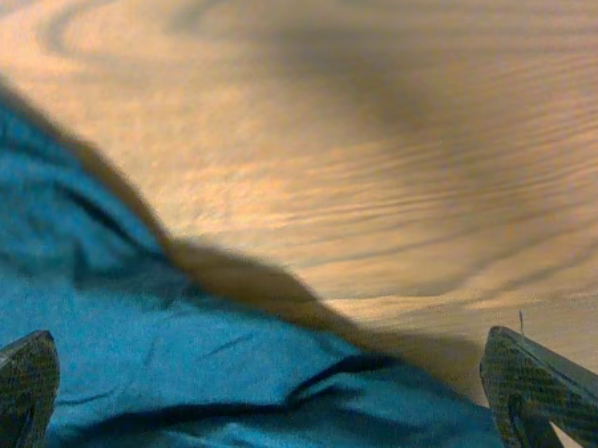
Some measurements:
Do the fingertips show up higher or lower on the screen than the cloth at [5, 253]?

lower

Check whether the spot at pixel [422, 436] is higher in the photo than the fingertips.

no

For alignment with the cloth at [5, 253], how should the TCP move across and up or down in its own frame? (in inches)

left by 6.7 and down by 2.8

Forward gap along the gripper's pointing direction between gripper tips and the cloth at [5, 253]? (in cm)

16.7

